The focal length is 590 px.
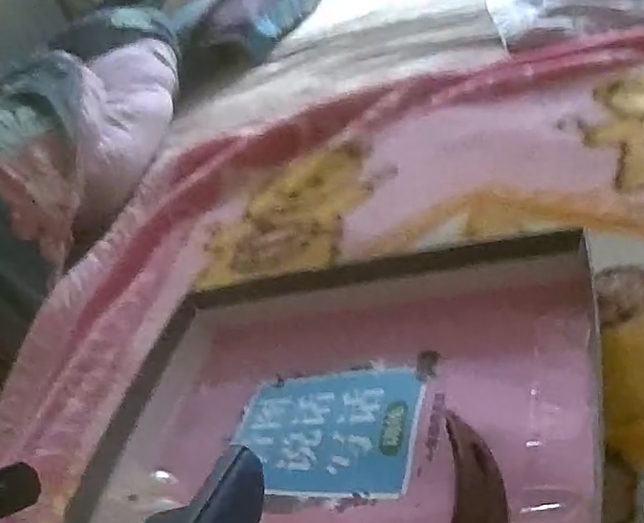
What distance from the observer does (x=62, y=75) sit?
72.6cm

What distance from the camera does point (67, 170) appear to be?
643mm

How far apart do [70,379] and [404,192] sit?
36.2cm

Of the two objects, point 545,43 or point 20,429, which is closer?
point 20,429

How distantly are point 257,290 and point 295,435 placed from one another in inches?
5.10

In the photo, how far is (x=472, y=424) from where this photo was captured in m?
0.285

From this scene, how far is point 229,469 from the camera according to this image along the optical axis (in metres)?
0.113

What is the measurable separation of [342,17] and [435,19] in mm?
381

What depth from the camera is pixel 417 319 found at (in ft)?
1.208

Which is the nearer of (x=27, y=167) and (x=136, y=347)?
(x=136, y=347)

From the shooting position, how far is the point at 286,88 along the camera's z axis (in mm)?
981

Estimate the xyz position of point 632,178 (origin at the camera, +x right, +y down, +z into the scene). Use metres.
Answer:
(0.225, -0.065, 0.385)

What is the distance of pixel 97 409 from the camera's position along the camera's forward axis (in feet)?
1.542

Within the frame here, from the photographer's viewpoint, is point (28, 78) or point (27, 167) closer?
point (27, 167)

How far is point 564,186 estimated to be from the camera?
16.37 inches

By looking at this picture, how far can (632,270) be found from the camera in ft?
1.050

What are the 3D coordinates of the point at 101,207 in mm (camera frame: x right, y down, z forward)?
(-312, -78, 783)

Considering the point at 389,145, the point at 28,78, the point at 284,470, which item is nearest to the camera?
the point at 284,470

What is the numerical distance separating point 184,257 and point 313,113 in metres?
0.234

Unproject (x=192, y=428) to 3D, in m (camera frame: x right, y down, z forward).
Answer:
(-0.092, 0.112, 0.387)

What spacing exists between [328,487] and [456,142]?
357 millimetres

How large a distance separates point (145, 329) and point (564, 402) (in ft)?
1.266

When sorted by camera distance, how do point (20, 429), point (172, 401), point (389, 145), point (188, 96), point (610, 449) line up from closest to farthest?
1. point (610, 449)
2. point (172, 401)
3. point (20, 429)
4. point (389, 145)
5. point (188, 96)
